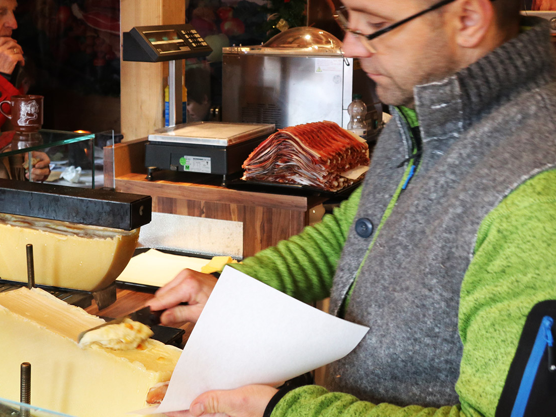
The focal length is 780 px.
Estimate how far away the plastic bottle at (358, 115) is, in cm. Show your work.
Edge pixels: (359, 94), (358, 135)
Real span ≈ 20.2 cm
Span in pixels = √((359 - 358)² + (135 - 94)²) = 41 px
Distance from the camera = focal length × real span / span in pixels = 780 × 20.2 / 41 = 384.3 cm
